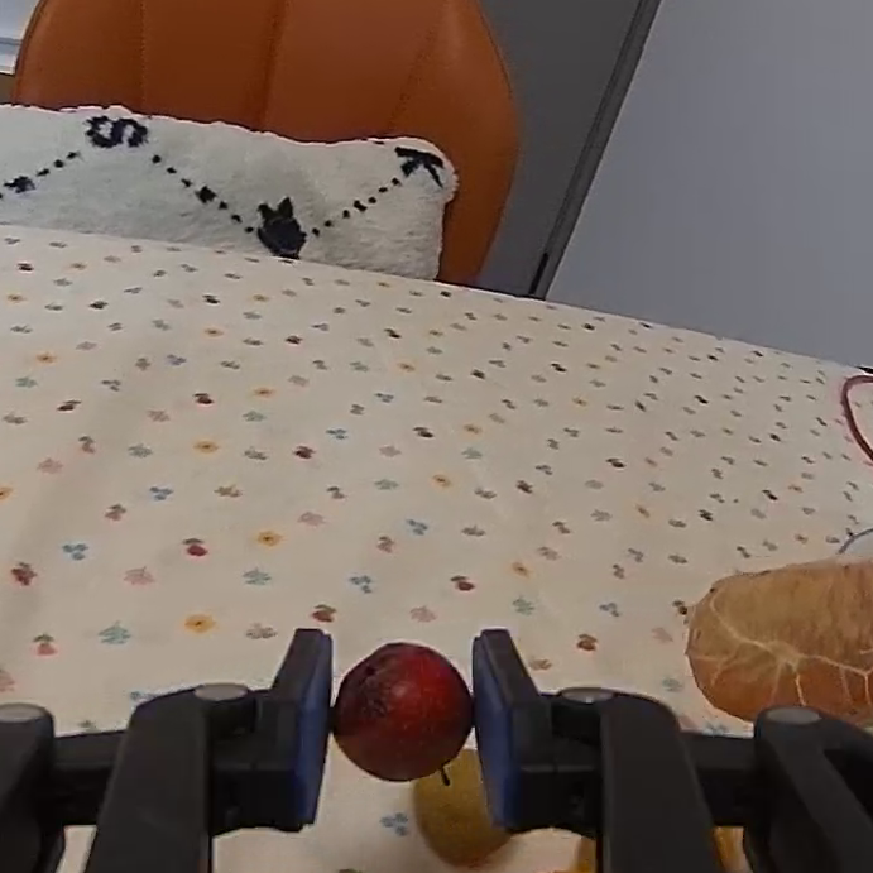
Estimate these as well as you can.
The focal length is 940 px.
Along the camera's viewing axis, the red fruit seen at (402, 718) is 5.1 inches out.
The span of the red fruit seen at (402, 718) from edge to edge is 0.8 inches.
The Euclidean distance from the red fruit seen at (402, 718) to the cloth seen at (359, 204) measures 28.2 inches.
